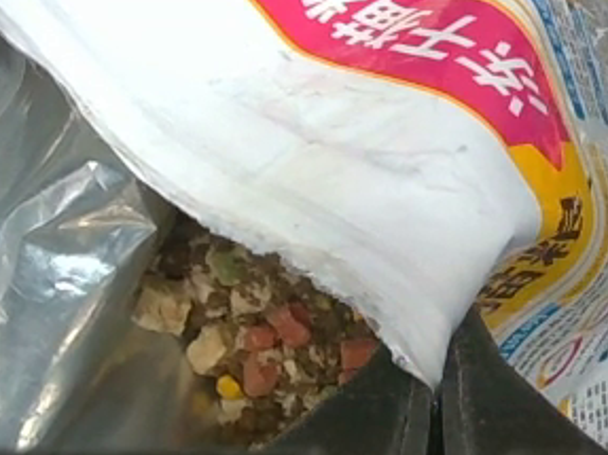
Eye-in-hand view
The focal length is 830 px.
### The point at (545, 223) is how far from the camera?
5.7in

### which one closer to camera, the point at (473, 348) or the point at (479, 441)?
the point at (479, 441)

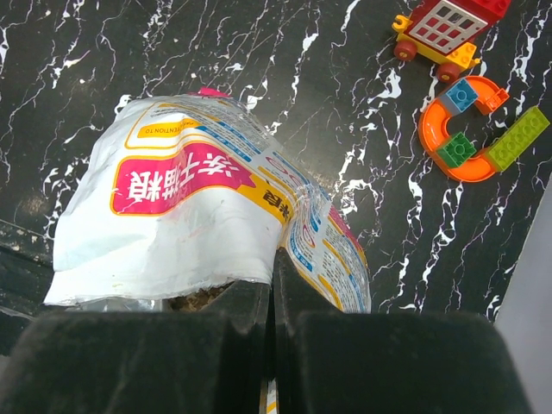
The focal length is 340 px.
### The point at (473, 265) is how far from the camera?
18.2in

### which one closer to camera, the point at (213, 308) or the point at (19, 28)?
the point at (213, 308)

